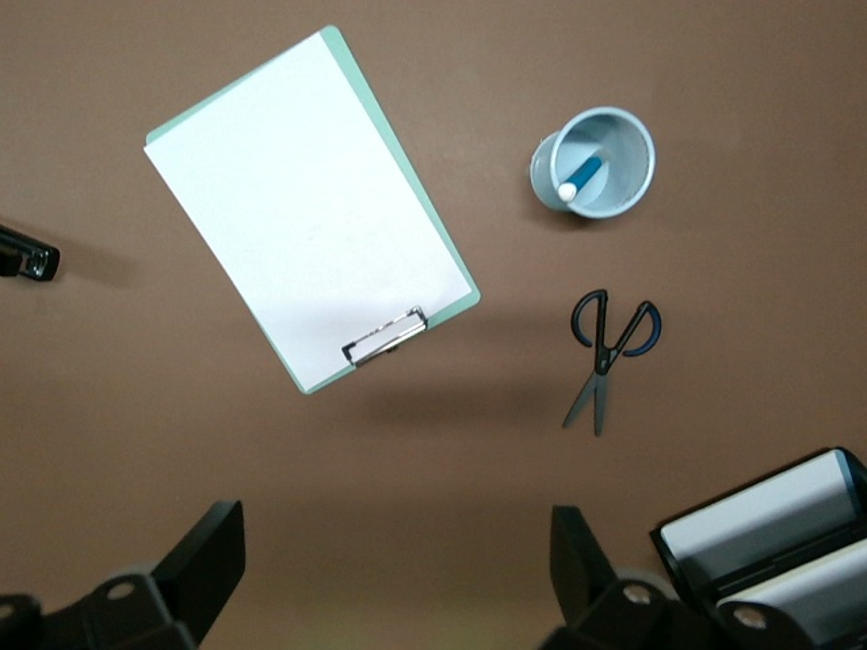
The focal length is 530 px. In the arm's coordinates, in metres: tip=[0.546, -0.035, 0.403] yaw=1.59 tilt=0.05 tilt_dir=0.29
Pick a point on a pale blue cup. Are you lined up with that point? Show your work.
Pale blue cup: at (623, 165)
Where the gripper would land: (418, 324)
Gap right in the image: about 0.193 m
Gap up in the image: about 0.155 m
Image right, in the arm's axes = (cos(yaw), sin(yaw)) = (cos(1.59), sin(1.59)) = (-0.019, 1.000)
Image up, in the arm's axes = (-sin(yaw), cos(yaw)) = (-1.000, -0.019)
Move = gap right * image right + gap up * image up = 0.193 * (-0.019, 1.000) + 0.155 * (-1.000, -0.019) = (-0.159, 0.190) m
Target = tip + move = (0.546, -0.035) + (-0.159, 0.190) = (0.387, 0.155) m
Length of the move = sqrt((-0.159)^2 + 0.190^2) = 0.248 m
Lined up (within 0.02 m)? 0.248 >= 0.02, so no
